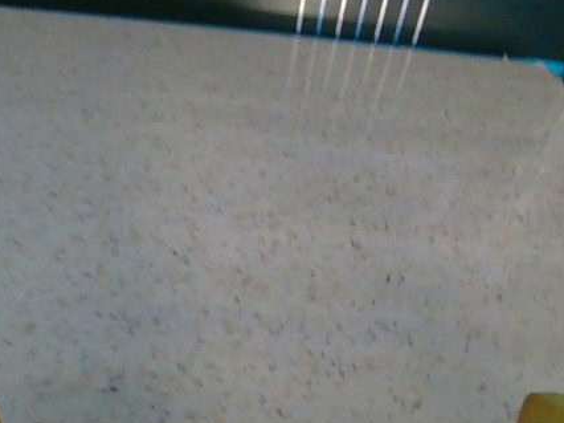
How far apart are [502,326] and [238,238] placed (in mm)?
126

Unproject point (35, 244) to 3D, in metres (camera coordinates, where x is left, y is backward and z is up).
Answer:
(0.112, -0.228, -0.015)

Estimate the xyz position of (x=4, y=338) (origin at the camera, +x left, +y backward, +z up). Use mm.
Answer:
(106, -189, -48)

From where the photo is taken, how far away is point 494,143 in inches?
14.22

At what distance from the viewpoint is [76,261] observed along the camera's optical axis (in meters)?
0.224

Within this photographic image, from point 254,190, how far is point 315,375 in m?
0.116

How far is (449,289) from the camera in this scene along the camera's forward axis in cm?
24.6

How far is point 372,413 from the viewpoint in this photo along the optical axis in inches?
7.48

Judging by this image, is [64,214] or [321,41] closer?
[64,214]

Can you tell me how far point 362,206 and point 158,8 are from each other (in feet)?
1.006

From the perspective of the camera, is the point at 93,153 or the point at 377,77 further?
the point at 377,77

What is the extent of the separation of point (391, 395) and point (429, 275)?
0.074 meters

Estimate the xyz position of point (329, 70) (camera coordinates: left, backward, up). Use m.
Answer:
(-0.036, -0.416, 0.110)

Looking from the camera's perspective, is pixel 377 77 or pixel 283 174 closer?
pixel 283 174

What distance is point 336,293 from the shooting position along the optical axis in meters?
0.233

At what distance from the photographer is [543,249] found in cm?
28.0

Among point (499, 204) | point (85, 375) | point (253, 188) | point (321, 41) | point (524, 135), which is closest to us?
point (85, 375)

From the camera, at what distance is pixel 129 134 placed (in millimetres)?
307

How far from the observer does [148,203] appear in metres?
0.261

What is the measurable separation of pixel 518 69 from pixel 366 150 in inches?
8.92

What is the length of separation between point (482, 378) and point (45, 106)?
28.7 centimetres

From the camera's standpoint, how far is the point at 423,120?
1.227 feet

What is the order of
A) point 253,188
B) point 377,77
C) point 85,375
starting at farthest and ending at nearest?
point 377,77 > point 253,188 > point 85,375
